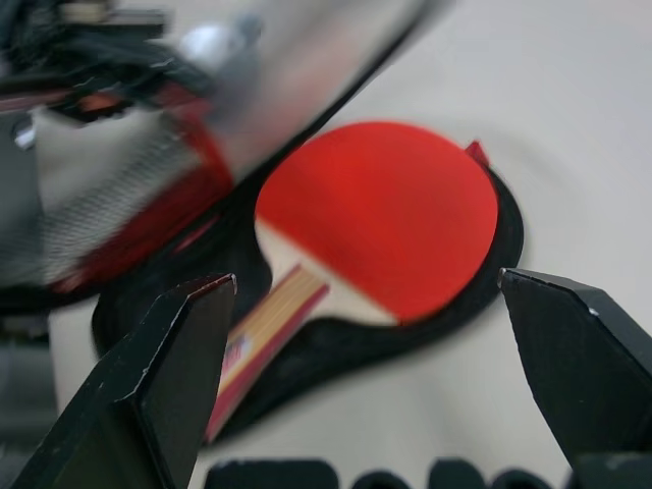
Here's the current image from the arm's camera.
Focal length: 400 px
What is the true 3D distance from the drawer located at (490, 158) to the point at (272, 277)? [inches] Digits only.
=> Not visible.
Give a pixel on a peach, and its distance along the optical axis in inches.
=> No peach visible.
